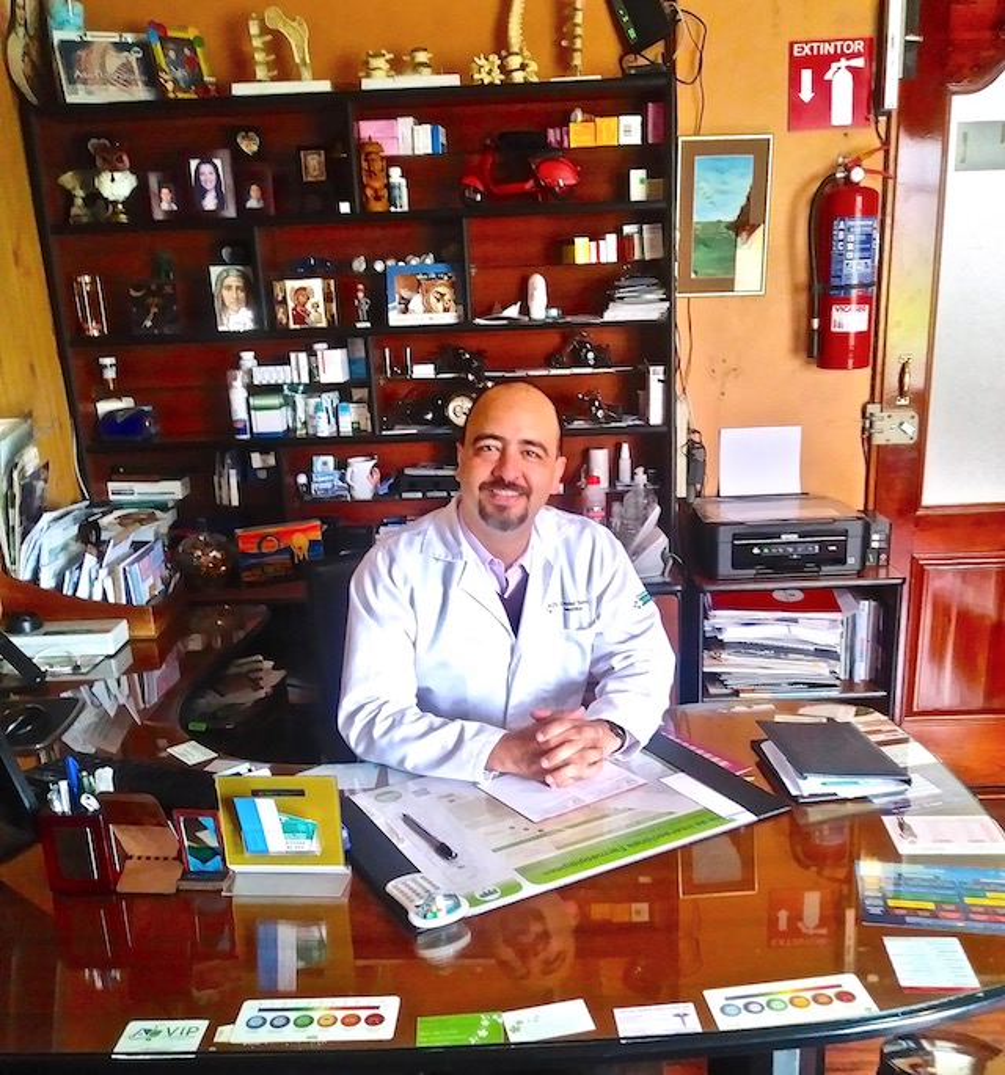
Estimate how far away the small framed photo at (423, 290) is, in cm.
293.8
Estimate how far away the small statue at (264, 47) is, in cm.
277.7
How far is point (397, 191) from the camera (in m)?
2.856
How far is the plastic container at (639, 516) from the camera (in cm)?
303.3
